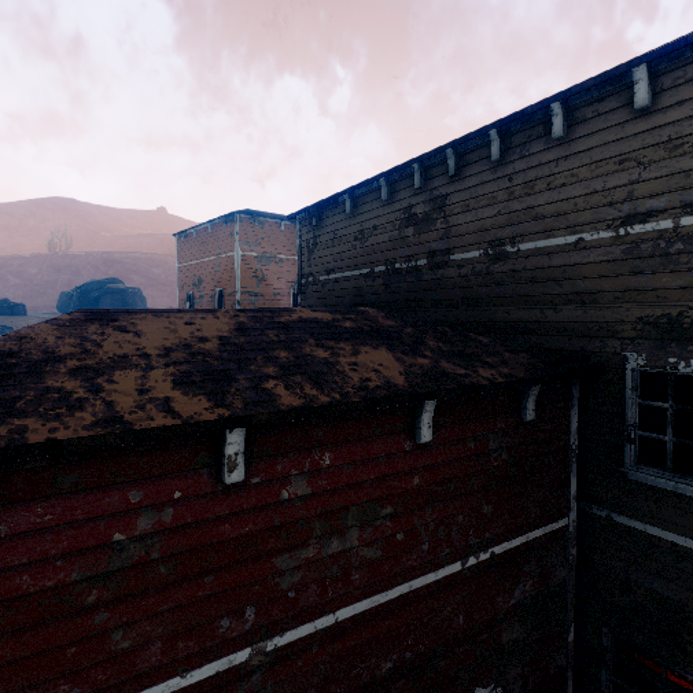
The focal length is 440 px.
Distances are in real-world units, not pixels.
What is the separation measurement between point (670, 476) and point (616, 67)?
17.6 feet

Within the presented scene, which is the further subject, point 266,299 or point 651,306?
point 266,299

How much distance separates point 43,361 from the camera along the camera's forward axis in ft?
11.4

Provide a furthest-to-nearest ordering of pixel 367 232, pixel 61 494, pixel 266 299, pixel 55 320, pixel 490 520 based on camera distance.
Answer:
pixel 266 299 → pixel 367 232 → pixel 490 520 → pixel 55 320 → pixel 61 494

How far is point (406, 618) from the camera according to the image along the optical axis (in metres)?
4.83

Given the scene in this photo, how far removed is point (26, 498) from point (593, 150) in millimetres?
7804

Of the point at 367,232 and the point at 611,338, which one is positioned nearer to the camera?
the point at 611,338

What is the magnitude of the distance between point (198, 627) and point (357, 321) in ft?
12.8

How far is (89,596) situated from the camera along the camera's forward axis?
10.0 feet

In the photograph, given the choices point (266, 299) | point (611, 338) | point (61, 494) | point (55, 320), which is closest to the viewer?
point (61, 494)

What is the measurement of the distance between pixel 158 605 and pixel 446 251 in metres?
7.60

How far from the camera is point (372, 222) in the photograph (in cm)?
1078

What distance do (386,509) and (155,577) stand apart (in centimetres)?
226

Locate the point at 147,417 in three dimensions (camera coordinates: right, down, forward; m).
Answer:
(-1.44, 0.51, 3.08)

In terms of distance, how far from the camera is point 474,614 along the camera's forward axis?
5.46 meters

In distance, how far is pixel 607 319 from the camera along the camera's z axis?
6.52 metres

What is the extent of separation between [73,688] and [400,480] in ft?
10.3

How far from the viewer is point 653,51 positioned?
5658 mm

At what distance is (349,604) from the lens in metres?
4.38

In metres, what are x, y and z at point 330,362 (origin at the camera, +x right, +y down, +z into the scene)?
(-0.19, 0.17, 4.63)

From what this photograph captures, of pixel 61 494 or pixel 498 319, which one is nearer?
pixel 61 494

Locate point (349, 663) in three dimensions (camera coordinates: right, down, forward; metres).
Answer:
(0.01, 3.12, 4.42)

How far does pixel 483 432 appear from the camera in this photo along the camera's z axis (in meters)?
5.36
